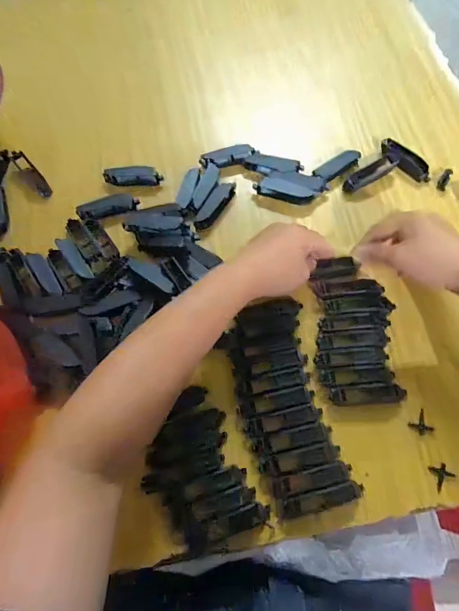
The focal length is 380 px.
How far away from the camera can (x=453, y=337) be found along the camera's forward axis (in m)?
0.39

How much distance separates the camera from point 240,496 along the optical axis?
341mm

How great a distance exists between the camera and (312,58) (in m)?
0.57

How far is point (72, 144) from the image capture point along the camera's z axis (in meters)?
0.53

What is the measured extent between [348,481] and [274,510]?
0.07m

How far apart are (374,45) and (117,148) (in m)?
0.40

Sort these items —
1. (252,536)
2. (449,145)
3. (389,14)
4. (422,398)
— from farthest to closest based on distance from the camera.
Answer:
(389,14)
(449,145)
(422,398)
(252,536)

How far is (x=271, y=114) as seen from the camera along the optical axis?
0.55 m

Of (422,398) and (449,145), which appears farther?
(449,145)

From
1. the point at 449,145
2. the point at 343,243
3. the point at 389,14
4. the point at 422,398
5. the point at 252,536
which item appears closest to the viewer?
the point at 252,536

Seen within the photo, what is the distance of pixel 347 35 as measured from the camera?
57.1 centimetres

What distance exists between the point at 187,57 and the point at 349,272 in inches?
16.94

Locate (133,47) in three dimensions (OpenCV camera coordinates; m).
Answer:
(-0.153, -0.413, 0.607)

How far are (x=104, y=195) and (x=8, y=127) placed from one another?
7.28 inches

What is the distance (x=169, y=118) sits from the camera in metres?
0.54

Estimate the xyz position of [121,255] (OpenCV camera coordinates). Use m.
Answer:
(-0.124, -0.058, 0.437)

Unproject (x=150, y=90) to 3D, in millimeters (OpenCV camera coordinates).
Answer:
(-117, -319, 563)

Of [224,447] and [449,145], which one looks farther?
[449,145]

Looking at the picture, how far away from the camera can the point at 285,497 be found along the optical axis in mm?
342

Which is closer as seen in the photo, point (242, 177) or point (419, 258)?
point (419, 258)

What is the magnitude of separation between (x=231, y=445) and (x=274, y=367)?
3.43 inches

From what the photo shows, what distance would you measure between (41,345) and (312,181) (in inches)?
14.21

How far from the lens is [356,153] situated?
0.48 metres
